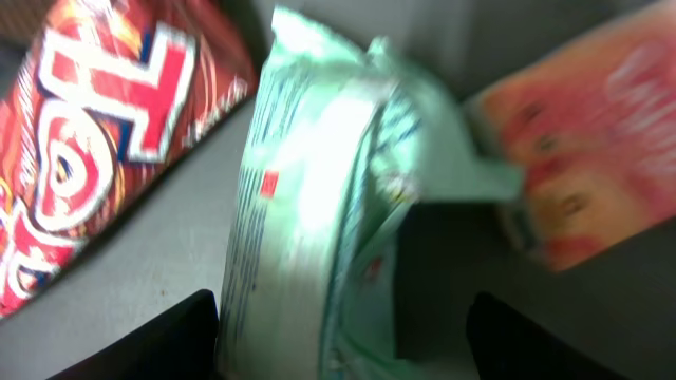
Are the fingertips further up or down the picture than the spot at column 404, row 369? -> up
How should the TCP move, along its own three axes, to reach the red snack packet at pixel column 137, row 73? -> 0.047 m left, 0.062 m up, 0.014 m forward
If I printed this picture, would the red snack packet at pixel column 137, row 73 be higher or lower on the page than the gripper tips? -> higher
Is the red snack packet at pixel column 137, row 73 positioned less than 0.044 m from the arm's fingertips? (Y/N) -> N
